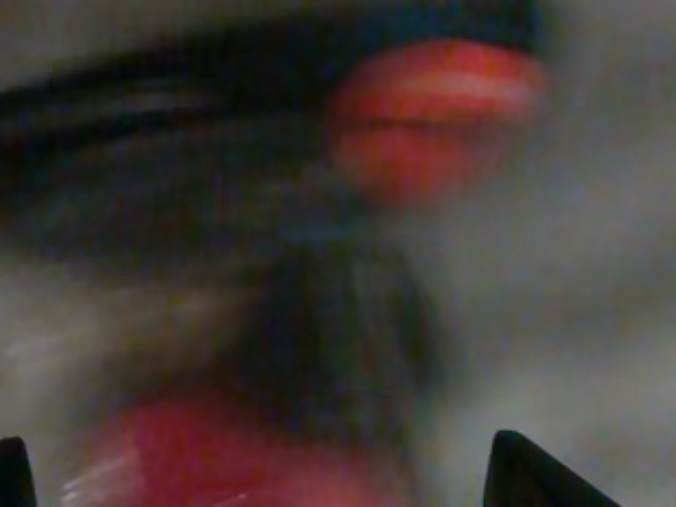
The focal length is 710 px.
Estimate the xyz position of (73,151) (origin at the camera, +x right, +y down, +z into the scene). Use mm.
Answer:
(-39, -15, 102)

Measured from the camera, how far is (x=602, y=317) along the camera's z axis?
11.1 cm

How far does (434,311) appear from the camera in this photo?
0.110 meters

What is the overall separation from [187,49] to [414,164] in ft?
0.122

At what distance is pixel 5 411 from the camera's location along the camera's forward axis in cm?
10.9

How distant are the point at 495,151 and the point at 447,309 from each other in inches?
0.96

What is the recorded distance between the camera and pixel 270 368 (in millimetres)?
109

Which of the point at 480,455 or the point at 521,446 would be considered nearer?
the point at 521,446

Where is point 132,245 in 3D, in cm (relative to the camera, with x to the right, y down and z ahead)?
(-3.1, -0.1, 10.5)

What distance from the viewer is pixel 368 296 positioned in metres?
0.108

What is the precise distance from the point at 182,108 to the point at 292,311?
0.113 ft

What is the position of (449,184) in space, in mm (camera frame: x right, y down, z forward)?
(16, -10, 106)

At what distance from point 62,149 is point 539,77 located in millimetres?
70

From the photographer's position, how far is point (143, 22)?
0.099 metres

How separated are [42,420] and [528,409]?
0.248ft

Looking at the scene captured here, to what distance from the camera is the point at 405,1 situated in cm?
10.1

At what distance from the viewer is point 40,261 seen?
0.104 meters

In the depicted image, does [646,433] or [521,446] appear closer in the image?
[521,446]

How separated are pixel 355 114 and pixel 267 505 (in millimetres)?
60

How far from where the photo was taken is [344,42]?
10.1 cm
